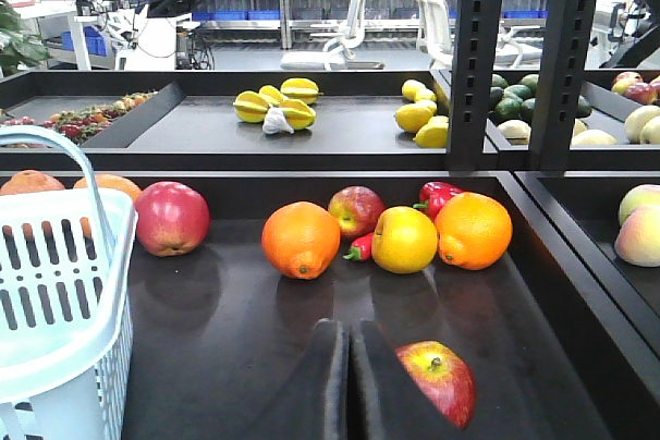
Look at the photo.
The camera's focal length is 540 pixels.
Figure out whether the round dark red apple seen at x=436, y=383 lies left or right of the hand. Right, I think.
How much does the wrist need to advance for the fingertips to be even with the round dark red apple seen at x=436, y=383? 226 millimetres forward.
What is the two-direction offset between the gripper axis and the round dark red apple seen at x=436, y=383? Go 64 millimetres right and 181 millimetres down.
